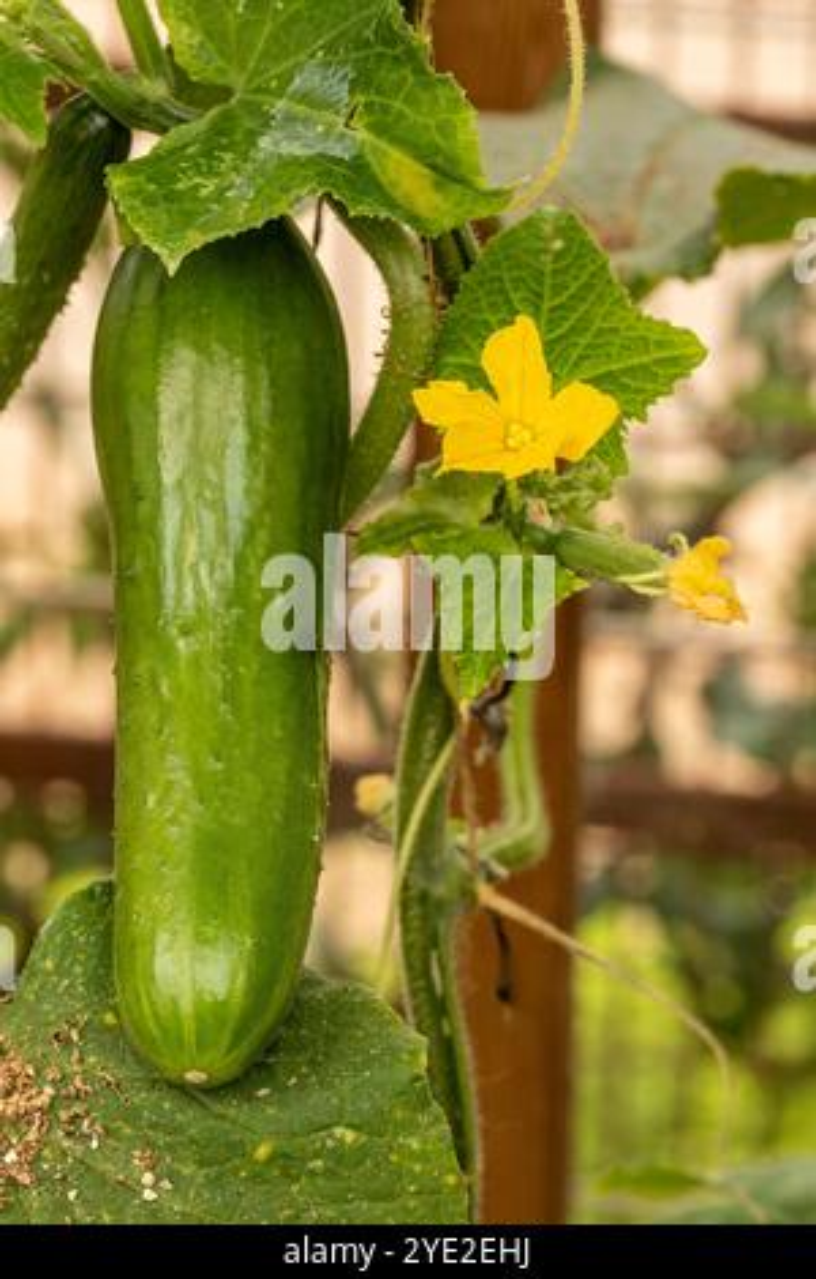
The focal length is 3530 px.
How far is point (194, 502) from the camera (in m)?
0.700
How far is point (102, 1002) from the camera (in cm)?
72.3
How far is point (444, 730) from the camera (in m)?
0.774
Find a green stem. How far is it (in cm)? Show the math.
Location: (436, 907)
Endpoints: (425, 657), (474, 1190)
Size in pixels = sqrt((474 - 425)^2 + (1190 - 657)^2) = 535 px
Physical size ≈ 11.8 cm
Distance from the camera = focal length * physical size / size in pixels = 3530 * 11.8 / 535 = 77.9 cm
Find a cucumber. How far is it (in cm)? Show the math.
Location: (199, 646)
Endpoints: (208, 1078), (224, 246)
Size in pixels = sqrt((224 - 208)^2 + (1078 - 246)^2) = 832 px
Physical size ≈ 16.5 cm
Distance from the camera = focal length * physical size / size in pixels = 3530 * 16.5 / 832 = 70.0 cm
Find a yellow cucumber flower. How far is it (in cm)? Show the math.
Location: (515, 412)
Endpoints: (420, 412), (618, 409)
Size in pixels = sqrt((618 - 420)^2 + (412 - 409)^2) = 198 px
Physical size ≈ 3.8 cm
Distance from the camera = focal length * physical size / size in pixels = 3530 * 3.8 / 198 = 67.7 cm
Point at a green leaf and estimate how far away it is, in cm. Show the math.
Location: (567, 317)
Endpoints: (469, 276), (692, 368)
Size in pixels = sqrt((692 - 469)^2 + (368 - 276)^2) = 241 px
Physical size ≈ 4.8 cm
Distance from the camera = focal length * physical size / size in pixels = 3530 * 4.8 / 241 = 70.3 cm
